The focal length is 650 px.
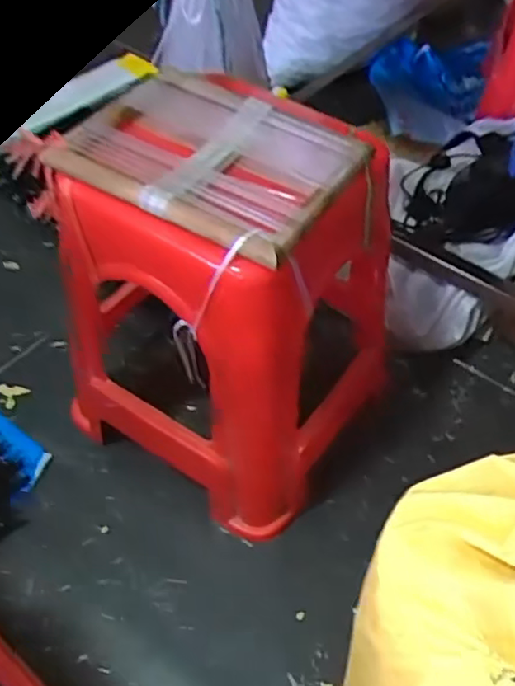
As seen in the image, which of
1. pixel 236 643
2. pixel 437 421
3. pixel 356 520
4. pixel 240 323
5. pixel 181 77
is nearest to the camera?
pixel 240 323

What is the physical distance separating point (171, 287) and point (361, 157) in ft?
0.872

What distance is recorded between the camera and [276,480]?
0.971 m

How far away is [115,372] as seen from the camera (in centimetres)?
123.1

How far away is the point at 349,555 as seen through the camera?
991mm

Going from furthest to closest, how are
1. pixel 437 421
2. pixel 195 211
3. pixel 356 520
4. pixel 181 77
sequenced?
pixel 437 421
pixel 356 520
pixel 181 77
pixel 195 211

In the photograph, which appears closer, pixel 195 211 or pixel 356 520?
pixel 195 211

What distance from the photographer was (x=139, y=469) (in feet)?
3.565

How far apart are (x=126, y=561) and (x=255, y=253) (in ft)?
1.873

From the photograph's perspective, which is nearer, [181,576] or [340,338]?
[181,576]

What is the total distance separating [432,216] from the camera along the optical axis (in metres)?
1.320

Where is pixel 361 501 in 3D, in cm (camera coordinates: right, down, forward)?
(16.8, 25.7, 104.3)

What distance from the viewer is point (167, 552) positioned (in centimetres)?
99.7

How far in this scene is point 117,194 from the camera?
710 millimetres

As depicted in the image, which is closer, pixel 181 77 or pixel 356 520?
pixel 181 77

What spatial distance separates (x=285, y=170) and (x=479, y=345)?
2.271ft

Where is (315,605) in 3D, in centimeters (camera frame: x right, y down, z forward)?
(8.5, 38.6, 94.4)

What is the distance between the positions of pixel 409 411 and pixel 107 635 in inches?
24.68

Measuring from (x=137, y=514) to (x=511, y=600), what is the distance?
2.340 feet

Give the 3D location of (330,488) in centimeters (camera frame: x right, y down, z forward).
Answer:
(12.0, 23.9, 106.1)

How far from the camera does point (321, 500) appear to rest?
1042 millimetres

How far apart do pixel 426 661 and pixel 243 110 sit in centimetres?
62.1

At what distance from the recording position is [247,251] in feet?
2.148
